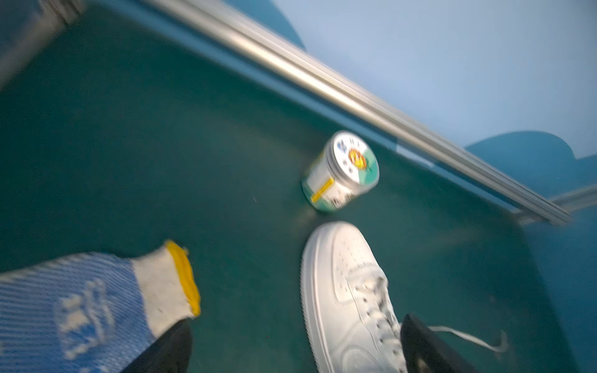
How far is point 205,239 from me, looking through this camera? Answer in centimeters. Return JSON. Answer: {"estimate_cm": 24.8}
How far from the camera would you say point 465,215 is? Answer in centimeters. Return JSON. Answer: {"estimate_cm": 54.3}
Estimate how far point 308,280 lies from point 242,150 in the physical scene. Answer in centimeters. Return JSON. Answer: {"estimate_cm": 19.7}
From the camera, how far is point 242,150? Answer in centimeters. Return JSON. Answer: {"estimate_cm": 31.5}
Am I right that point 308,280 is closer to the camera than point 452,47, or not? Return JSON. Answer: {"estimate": true}
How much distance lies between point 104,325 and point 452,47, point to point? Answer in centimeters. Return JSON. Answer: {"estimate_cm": 54.4}
